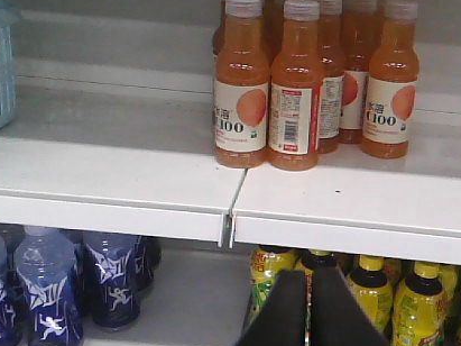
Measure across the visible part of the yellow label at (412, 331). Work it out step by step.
True size ≈ 5.5 cm
Endpoints: (394, 328), (438, 336)
Size in pixels = √((438 - 394)² + (336 - 328)²) = 45 px
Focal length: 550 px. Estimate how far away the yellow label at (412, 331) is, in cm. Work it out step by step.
Depth = focal length · true size / size in pixels = 550 · 5.5 / 45 = 67.2 cm
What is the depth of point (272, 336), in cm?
8.8
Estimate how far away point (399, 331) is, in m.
0.71
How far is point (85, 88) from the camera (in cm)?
89.3
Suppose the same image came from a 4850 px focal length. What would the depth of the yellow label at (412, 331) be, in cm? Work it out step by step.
Depth = focal length · true size / size in pixels = 4850 · 5.5 / 45 = 592.8 cm
